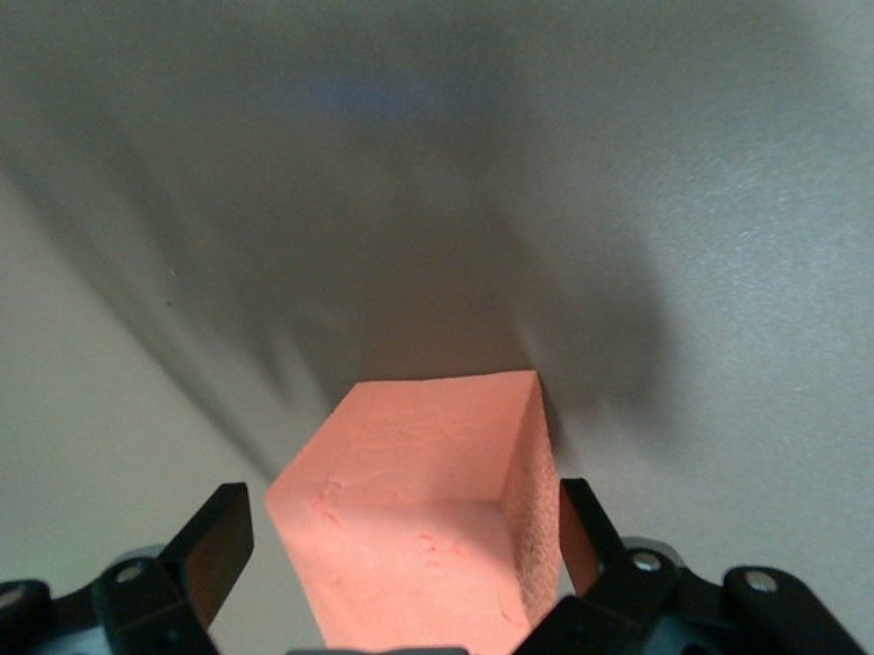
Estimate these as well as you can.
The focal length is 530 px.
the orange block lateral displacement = 0.4 cm right
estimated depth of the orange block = 12.7 cm
